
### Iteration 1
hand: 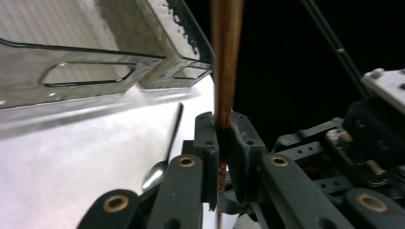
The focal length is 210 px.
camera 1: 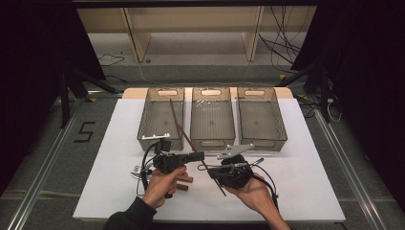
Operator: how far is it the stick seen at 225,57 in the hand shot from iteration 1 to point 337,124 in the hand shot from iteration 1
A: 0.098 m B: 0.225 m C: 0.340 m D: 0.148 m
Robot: D
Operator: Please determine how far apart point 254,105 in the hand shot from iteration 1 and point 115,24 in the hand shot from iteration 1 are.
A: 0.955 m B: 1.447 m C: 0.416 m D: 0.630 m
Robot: A

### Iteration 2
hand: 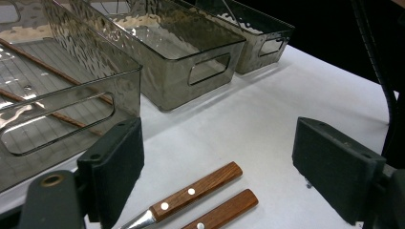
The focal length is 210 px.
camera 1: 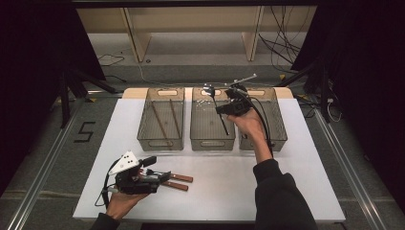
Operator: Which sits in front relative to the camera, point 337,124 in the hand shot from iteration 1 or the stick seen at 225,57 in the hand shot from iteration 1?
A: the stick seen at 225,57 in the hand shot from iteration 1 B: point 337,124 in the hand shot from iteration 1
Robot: A
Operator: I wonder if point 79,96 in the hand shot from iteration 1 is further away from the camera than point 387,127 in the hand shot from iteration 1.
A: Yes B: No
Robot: A
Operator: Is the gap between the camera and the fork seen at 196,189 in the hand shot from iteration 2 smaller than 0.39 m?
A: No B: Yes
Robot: B
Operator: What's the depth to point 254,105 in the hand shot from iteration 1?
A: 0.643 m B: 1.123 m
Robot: B
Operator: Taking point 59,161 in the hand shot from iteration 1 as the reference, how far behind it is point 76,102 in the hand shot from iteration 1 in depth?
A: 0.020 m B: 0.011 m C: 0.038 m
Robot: C
